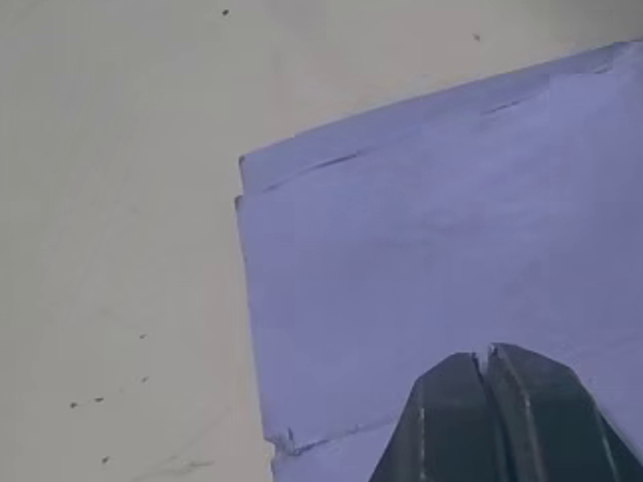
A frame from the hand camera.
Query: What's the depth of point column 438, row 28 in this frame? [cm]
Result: 14.8
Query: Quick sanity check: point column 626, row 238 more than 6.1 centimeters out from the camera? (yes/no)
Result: yes
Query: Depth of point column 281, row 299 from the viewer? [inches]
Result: 4.8
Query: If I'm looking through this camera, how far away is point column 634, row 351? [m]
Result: 0.098
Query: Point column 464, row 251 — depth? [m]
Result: 0.115
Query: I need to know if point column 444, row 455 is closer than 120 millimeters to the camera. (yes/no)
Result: yes
